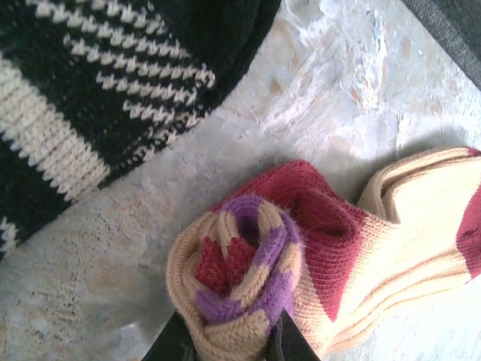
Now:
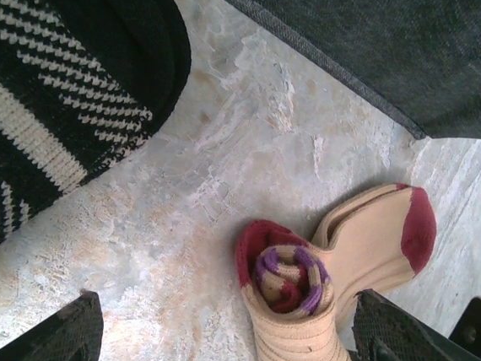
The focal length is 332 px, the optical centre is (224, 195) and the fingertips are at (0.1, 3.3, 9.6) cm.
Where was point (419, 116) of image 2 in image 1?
out of view
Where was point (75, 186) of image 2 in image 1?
[91, 191]
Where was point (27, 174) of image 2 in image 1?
[11, 175]
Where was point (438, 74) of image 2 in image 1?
out of view
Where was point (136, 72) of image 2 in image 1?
[193, 1]
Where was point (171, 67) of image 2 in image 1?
out of view
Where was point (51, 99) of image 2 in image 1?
[51, 45]
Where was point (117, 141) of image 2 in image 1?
[159, 120]
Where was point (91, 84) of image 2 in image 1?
[119, 20]
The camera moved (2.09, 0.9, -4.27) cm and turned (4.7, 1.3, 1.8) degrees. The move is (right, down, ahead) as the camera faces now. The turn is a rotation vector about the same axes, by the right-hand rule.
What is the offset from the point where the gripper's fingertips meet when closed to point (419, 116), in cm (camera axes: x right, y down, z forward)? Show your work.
Match in image 1: out of view, so can't triangulate
Estimated depth: about 22.4 cm
Right of the camera: about 13.4 cm
Down from the camera: about -5.4 cm
Offset = (right, down, depth) - fingertips = (13.4, -5.4, 22.4) - (0.1, 3.3, 9.6) = (13.3, -8.7, 12.8) cm
Would the fingertips close on that exact spot? no
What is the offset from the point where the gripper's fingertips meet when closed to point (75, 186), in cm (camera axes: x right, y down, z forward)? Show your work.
Match in image 1: (91, 191)
Lens distortion: small
With the camera's turn undone = (91, 191) rotated by (-4.7, -1.3, -1.8) degrees = (82, 223)
Disparity in y = 223 - 186 = 37 px
Pixels from centre = 223 - 195 = 28 px
Depth = (focal length * move down - pixels from centre * move ahead) / disparity = (332 * 0.9 - 28 * (-4.27)) / 37 = (298.8 - (-119.56)) / 37 = 418.36 / 37 = 11.3 cm
Right of the camera = (x - centre x) * depth / focal length = (75 - 224) * 11.3 / 332 = -5.1 cm
Down from the camera = (y - centre y) * depth / focal length = (186 - 195) * 11.3 / 332 = -0.3 cm
Offset = (right, down, depth) - fingertips = (-5.1, -0.3, 11.3) - (0.1, 3.3, 9.6) = (-5.2, -3.6, 1.7) cm
Would the fingertips close on that exact spot? no
